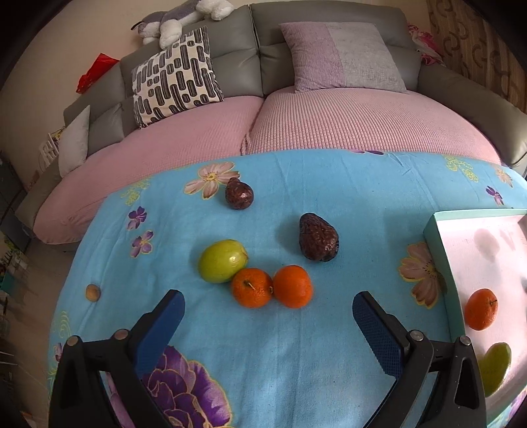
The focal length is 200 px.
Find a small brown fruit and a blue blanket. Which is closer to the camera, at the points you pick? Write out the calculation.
Small brown fruit: at (238, 194), depth ~ 23.0 cm
Blue blanket: at (271, 366), depth ~ 13.6 cm
Comparison: 13.6 < 23.0
Closer to the camera: blue blanket
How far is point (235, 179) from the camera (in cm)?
26.0
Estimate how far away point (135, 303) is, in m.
0.19
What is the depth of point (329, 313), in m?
0.16
